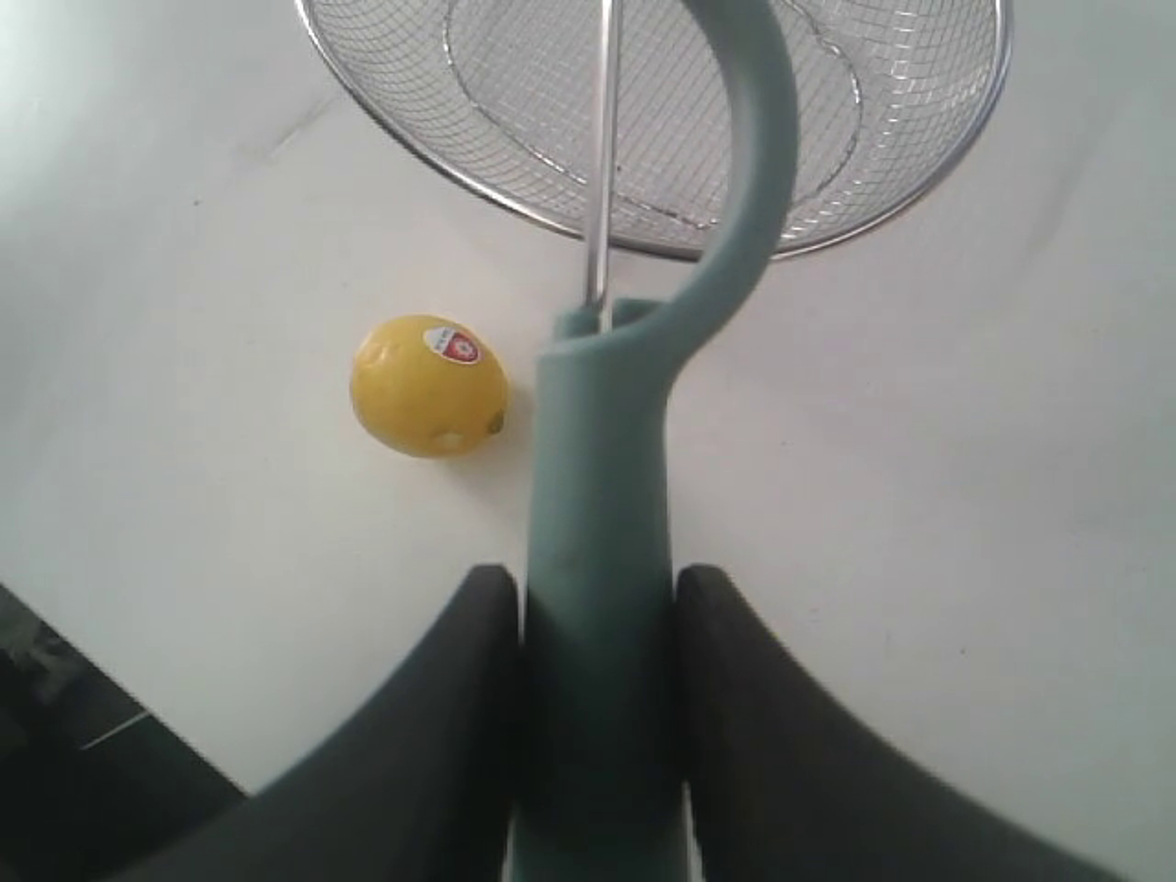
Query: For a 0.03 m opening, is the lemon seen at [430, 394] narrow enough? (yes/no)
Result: No.
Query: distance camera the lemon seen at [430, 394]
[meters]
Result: Approx. 0.335 m.
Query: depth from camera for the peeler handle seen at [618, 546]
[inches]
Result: Approx. 4.4 in.
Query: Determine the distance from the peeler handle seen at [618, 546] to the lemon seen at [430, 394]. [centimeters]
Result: Approx. 23.4 cm.
